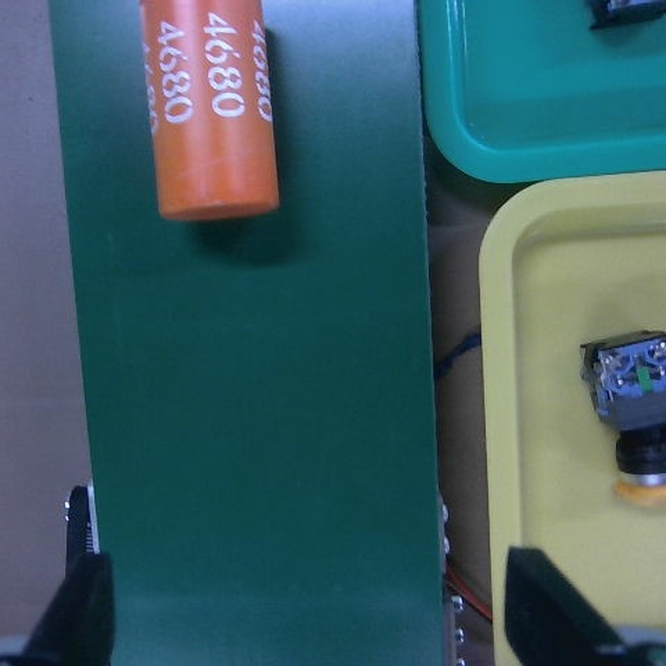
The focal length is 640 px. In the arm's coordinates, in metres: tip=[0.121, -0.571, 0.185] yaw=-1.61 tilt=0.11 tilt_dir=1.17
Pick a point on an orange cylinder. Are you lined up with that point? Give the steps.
Orange cylinder: at (210, 110)
Where the gripper would land: (315, 457)
Gap right in the picture ≈ -0.032 m
Gap up in the picture ≈ 0.133 m
Picture right, in the arm's axes = (cos(yaw), sin(yaw)) = (cos(-1.61), sin(-1.61)) = (-0.039, -0.999)
Picture up, in the arm's axes = (-sin(yaw), cos(yaw)) = (0.999, -0.039)
Move = gap right · picture right + gap up · picture up = -0.032 · (-0.039, -0.999) + 0.133 · (0.999, -0.039) = (0.134, 0.027) m
Goal = tip + move = (0.121, -0.571) + (0.134, 0.027) = (0.255, -0.544) m
Distance to move = √(0.134² + 0.027²) = 0.137 m
Lined up (within 0.02 m)? 0.137 ≥ 0.02, so no
